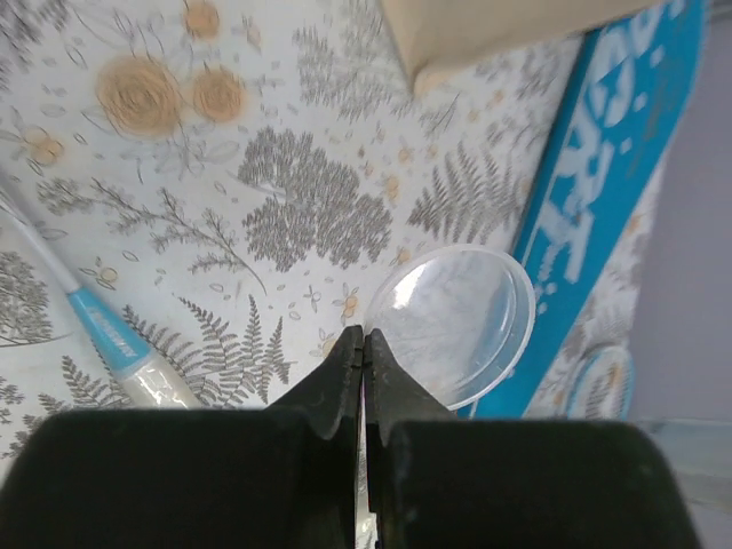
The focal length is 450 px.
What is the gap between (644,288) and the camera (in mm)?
713

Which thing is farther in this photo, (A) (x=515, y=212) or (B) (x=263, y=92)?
(A) (x=515, y=212)

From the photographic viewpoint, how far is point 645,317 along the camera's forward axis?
0.734 m

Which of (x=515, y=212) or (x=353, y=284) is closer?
(x=353, y=284)

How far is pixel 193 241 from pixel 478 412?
1.037ft

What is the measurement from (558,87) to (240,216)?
14.74 inches

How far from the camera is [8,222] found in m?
0.202

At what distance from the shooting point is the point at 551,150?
460 millimetres

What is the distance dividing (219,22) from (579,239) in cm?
42.4

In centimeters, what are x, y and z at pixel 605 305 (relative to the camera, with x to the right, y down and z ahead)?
(33.8, 3.9, 62.9)

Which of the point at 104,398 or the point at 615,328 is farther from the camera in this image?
the point at 615,328

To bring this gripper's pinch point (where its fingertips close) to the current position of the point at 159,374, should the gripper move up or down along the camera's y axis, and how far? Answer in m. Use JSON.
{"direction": "down", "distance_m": 0.032}

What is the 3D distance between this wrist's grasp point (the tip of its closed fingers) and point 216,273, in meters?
0.150

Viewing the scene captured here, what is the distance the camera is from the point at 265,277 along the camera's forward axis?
28.9 centimetres

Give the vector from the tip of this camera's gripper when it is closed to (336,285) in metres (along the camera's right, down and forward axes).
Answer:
(-0.021, -0.014, 0.176)

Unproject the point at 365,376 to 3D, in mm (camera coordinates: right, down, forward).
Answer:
(-1, 22, 102)

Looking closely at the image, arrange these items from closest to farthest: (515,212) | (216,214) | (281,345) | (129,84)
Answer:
(129,84)
(216,214)
(281,345)
(515,212)

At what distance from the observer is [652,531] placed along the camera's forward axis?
0.028 metres

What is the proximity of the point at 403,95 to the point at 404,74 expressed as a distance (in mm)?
15

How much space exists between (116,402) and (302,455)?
0.817 feet

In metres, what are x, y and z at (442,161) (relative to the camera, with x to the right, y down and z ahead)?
(0.062, -0.098, 0.373)

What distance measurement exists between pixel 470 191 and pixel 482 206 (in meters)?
0.023

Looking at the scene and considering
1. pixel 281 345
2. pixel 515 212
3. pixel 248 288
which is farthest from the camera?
pixel 515 212

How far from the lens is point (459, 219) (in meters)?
0.398

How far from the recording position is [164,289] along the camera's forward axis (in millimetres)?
250

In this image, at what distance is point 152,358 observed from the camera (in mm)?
232

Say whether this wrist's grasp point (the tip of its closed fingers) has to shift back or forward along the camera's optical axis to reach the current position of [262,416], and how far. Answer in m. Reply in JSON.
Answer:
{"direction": "back", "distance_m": 0.116}
